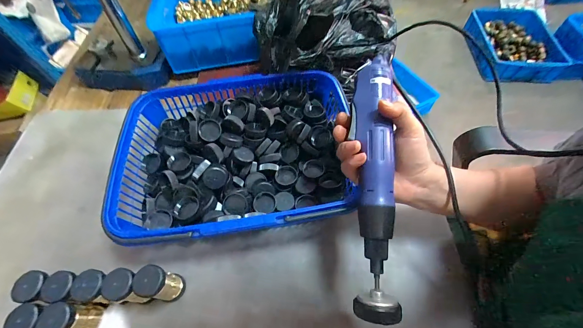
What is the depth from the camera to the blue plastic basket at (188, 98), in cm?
42.5
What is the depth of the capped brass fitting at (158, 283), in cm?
33.6
